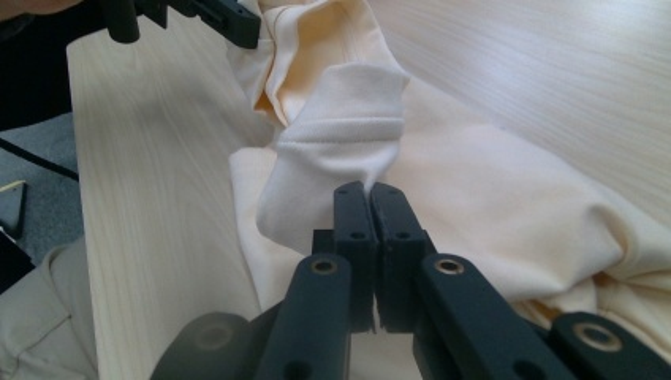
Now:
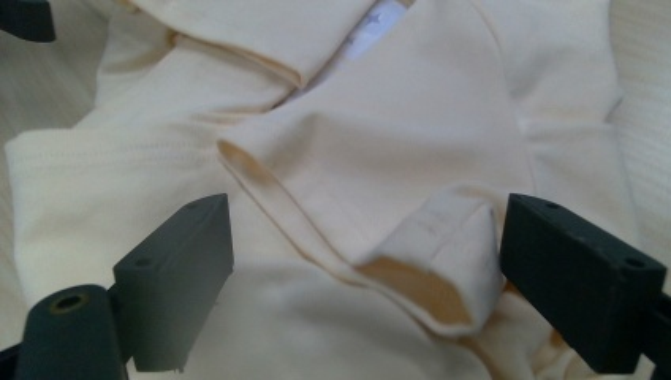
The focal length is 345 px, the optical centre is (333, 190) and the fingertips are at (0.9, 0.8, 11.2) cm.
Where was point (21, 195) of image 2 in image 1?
[241, 187]
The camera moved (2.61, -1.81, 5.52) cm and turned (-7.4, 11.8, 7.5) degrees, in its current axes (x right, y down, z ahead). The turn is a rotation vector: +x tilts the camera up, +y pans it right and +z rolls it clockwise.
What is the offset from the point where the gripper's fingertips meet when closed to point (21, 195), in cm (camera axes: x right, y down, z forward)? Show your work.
Match in image 1: (241, 187)
Lens distortion: small
With the camera's turn undone = (241, 187) rotated by (7.4, -11.8, -7.5) degrees = (156, 158)
Disparity in x = 156 − 21 = 135 px
Pixels from centre = 156 − 333 = -177 px
Depth = (focal length × move right − pixels from centre × move ahead) ÷ disparity = (345 × 2.61 − (-177) × 5.52) ÷ 135 = (900.45 − (-977.04)) ÷ 135 = 1877.49 ÷ 135 = 13.9 cm
Right of the camera ≈ -12.8 cm
Down from the camera ≈ 0.2 cm
From the fingertips = (right, down, depth) − fingertips = (-12.8, 0.2, 13.9) − (0.9, 0.8, 11.2) = (-13.7, -0.6, 2.7) cm
Would the fingertips close on that exact spot? no
